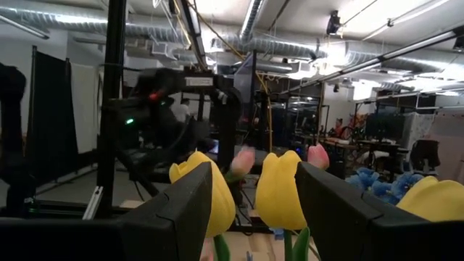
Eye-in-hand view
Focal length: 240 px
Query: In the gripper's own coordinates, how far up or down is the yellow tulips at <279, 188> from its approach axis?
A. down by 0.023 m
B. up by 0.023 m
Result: A. down by 0.023 m
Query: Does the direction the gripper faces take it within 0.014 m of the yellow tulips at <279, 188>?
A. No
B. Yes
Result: A. No
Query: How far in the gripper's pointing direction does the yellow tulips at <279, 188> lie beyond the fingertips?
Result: 0.019 m
